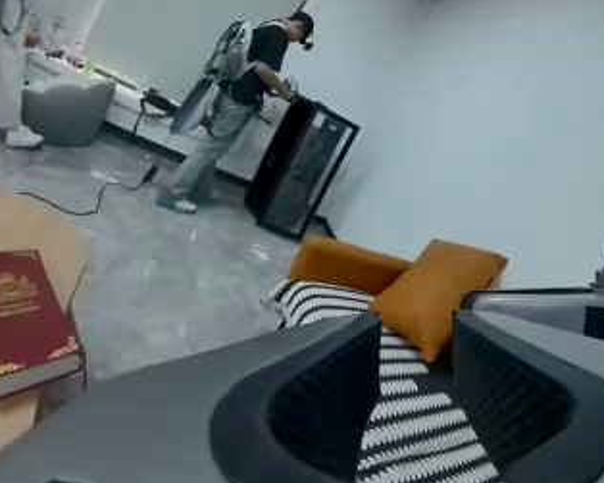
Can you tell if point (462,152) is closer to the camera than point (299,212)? Yes
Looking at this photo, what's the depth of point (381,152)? 2.13 meters
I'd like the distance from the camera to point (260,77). 1.66 meters
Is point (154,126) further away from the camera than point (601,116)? Yes
